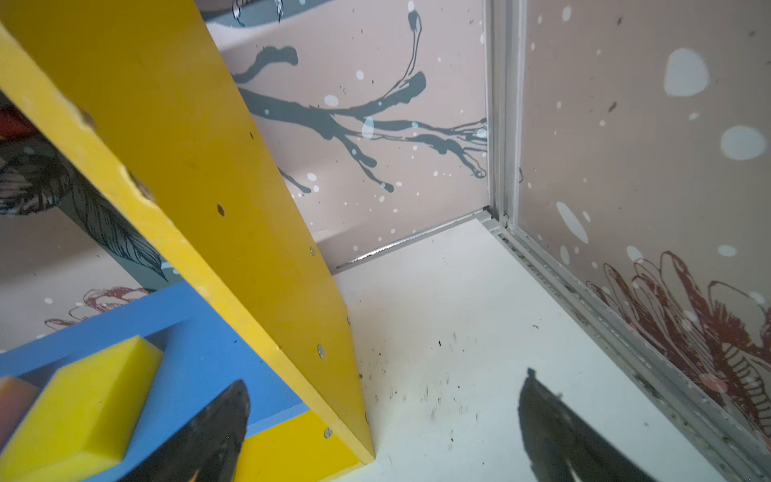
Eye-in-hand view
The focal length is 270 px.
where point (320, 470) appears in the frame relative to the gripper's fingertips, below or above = below
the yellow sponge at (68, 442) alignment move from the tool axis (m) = 0.202 left; 0.102 down
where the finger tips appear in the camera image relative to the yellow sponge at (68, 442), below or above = above
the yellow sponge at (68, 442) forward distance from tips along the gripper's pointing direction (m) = 0.041
